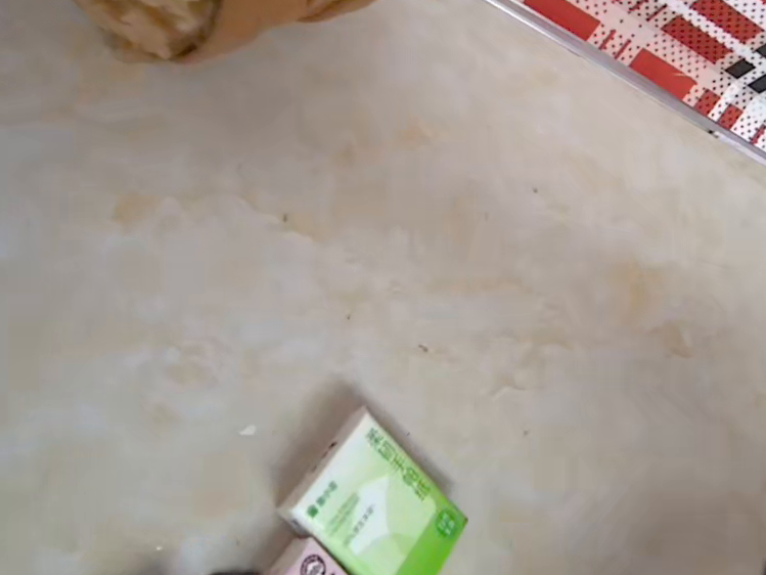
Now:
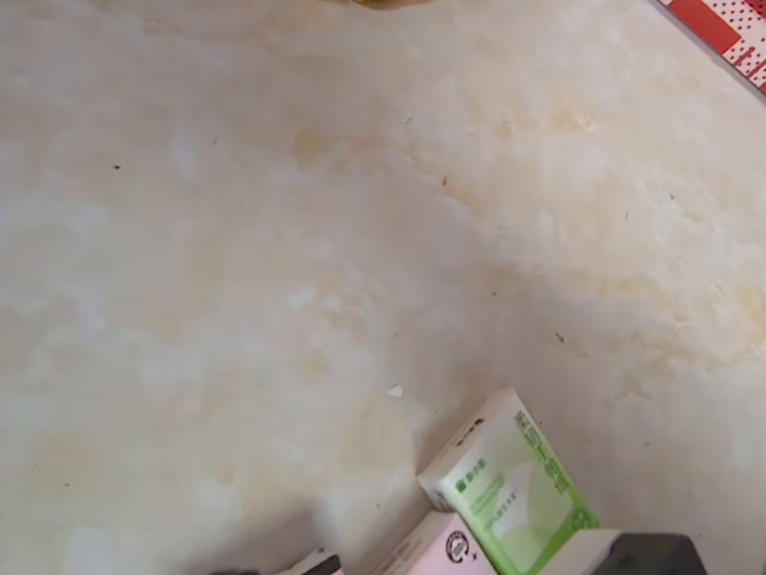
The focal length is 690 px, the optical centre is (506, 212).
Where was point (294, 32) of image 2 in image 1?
[107, 99]
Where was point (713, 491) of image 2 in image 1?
[598, 465]
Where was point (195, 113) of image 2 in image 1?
[5, 197]
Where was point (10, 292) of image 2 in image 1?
out of view
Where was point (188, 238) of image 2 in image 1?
[8, 321]
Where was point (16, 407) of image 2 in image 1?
out of view
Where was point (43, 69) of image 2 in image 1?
out of view
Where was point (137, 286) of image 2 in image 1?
out of view
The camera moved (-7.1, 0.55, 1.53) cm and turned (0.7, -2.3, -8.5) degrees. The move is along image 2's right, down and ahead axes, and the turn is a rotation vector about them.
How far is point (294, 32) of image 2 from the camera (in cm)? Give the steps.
Match in image 1: (107, 99)
Lens distortion: small, but non-square pixels can throw off triangulation
Estimated depth: about 33.0 cm
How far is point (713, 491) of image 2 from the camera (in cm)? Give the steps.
Match in image 1: (598, 465)
Lens distortion: small, but non-square pixels can throw off triangulation
Estimated depth: about 40.6 cm
